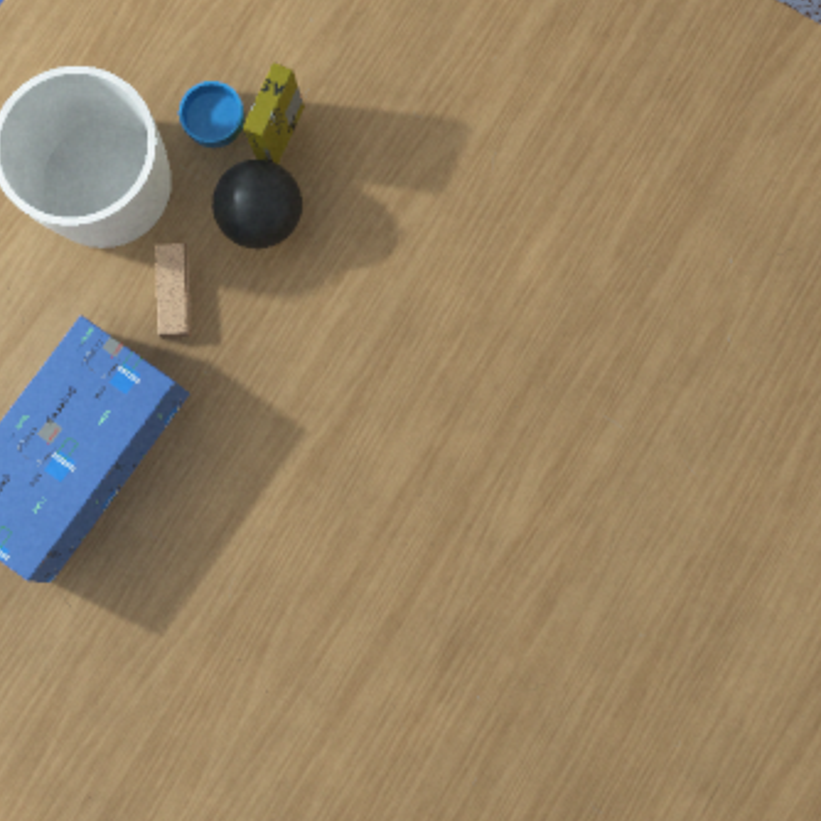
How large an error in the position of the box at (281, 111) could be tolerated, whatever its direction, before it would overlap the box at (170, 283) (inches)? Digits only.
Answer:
3
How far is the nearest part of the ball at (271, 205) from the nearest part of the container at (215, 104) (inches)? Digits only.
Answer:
1
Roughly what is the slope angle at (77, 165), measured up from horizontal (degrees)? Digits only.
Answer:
0
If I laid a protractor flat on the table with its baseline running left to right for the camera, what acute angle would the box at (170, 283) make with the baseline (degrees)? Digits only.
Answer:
87
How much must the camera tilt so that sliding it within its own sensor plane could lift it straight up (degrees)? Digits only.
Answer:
83
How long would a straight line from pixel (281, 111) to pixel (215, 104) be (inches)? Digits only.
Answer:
3
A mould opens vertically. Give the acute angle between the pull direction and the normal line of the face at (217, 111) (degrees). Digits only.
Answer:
0
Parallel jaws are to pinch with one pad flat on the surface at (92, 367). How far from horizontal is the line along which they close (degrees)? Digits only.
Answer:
90
